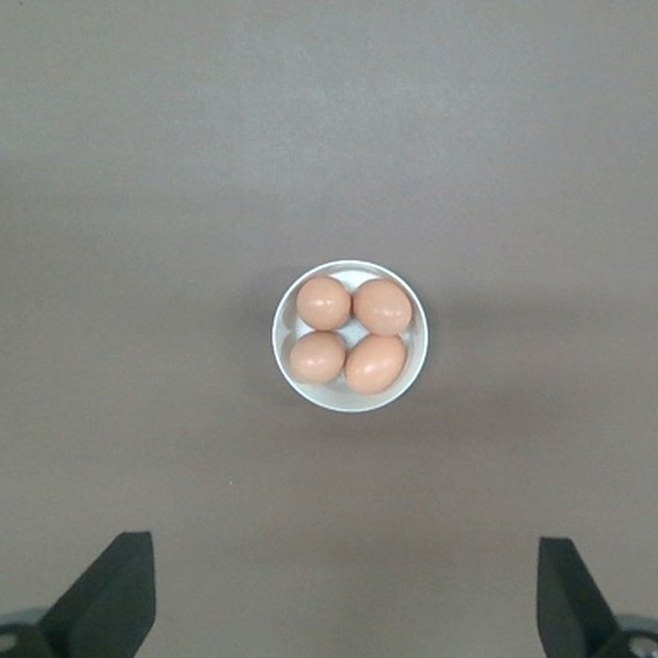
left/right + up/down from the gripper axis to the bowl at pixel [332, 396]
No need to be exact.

4 cm to the left and 5 cm down.

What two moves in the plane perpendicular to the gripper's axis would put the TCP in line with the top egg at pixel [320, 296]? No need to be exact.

4 cm to the left and 4 cm up.

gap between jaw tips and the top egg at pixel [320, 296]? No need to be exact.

34 cm.

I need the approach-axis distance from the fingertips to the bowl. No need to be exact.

35 cm.

